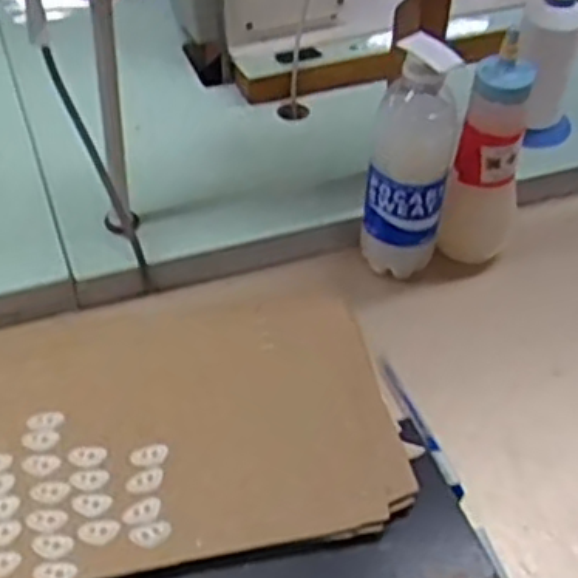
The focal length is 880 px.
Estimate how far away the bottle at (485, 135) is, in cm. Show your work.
Edges: (516, 31), (465, 264)
Real span: about 19.5 cm
Span in pixels = sqrt((516 - 465)^2 + (264 - 31)^2) = 239 px
Depth = focal length * real span / span in pixels = 880 * 19.5 / 239 = 71.8 cm
